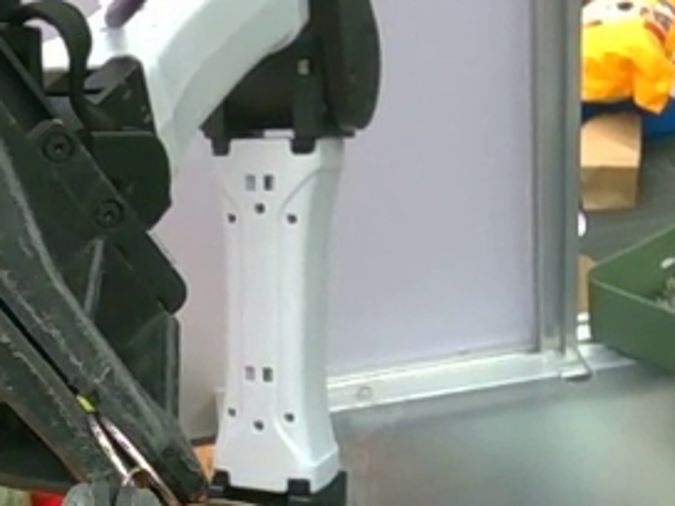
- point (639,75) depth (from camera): 313.1 cm
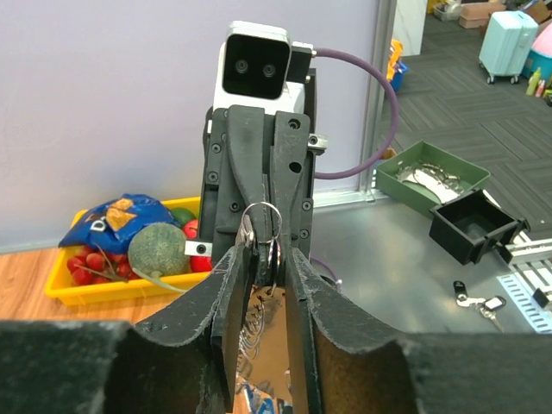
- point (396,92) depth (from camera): 324.8 cm
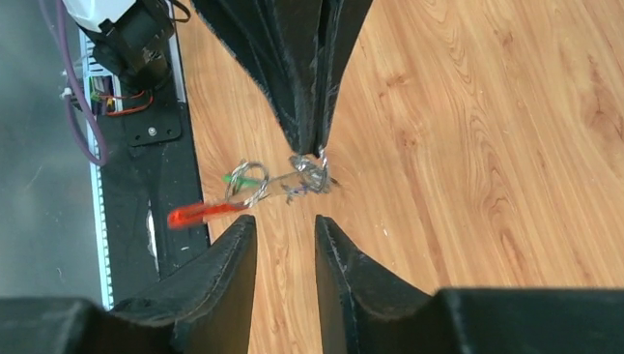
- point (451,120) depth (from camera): 56.8 cm
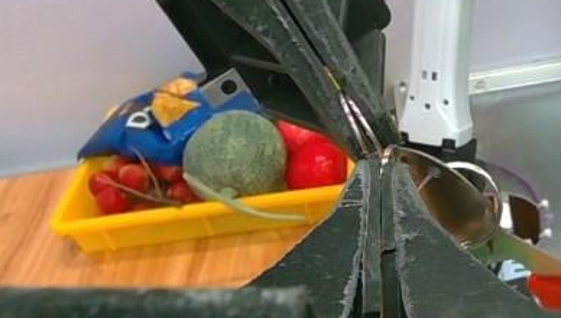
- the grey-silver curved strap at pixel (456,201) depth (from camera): 16.5 cm
